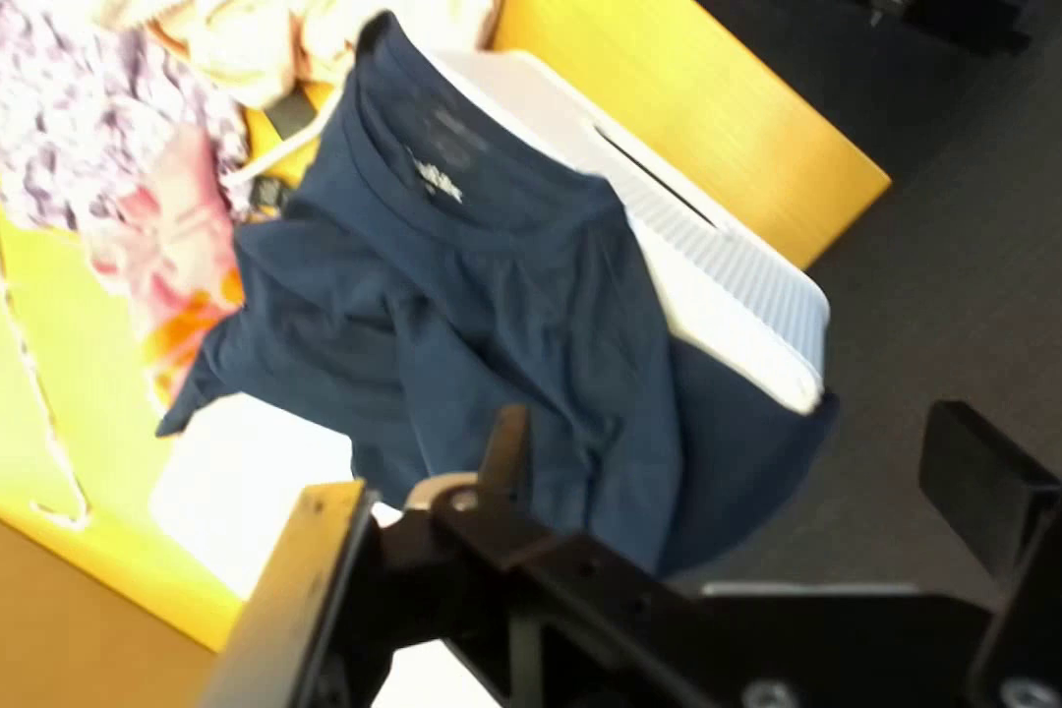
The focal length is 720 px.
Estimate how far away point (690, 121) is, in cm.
47.4
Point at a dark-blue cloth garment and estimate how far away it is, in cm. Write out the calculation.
Position in the image: (448, 283)
Edges: (271, 221), (755, 525)
Span in pixels = sqrt((755 - 271)^2 + (525 - 221)^2) = 572 px
Actual span: about 29.9 cm
Distance from the camera = focal length * actual span / span in pixels = 720 * 29.9 / 572 = 37.6 cm
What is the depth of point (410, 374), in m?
0.360
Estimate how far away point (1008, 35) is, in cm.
104.6
